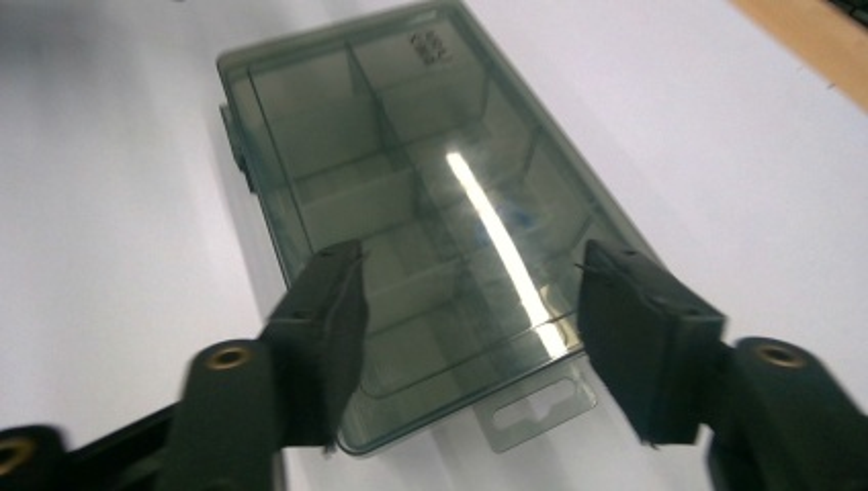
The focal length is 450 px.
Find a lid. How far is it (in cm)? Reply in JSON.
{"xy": [410, 156], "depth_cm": 24.4}
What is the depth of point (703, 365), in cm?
7.0
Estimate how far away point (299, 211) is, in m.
0.177
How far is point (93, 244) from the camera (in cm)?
22.1
